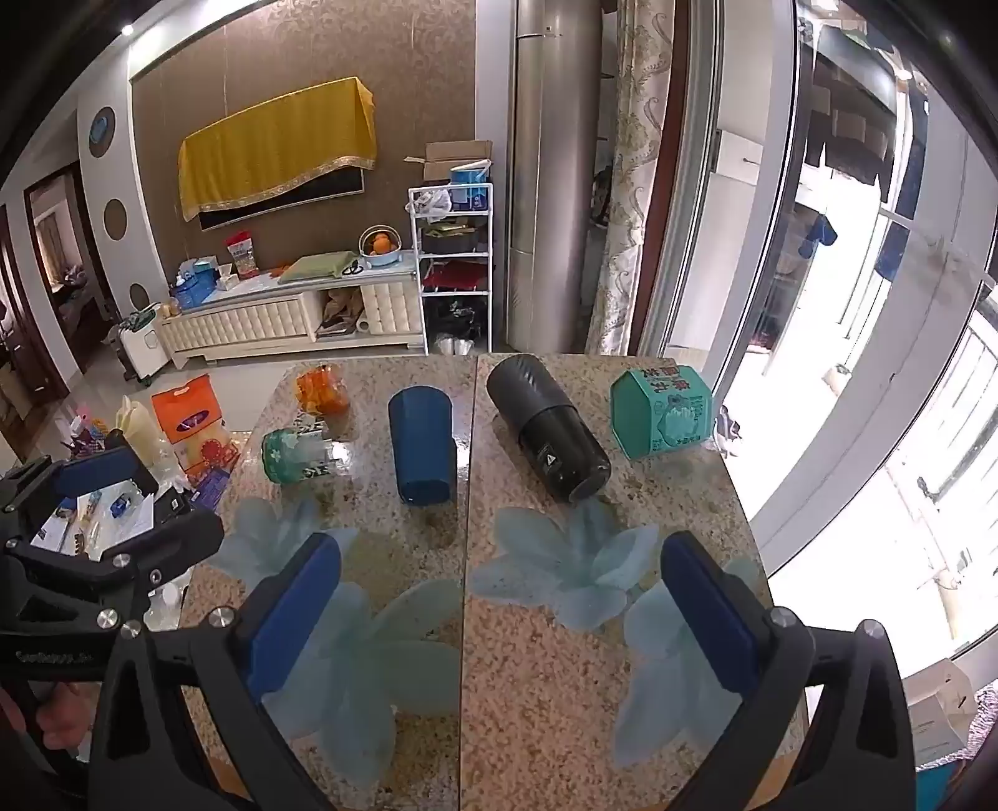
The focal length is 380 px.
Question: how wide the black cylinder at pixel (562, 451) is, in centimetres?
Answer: 7.1 cm

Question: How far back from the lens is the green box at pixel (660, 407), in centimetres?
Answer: 37.4 cm

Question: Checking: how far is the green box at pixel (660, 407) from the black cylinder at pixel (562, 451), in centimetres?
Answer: 11.4 cm

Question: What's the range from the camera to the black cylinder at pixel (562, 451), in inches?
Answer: 14.6 in

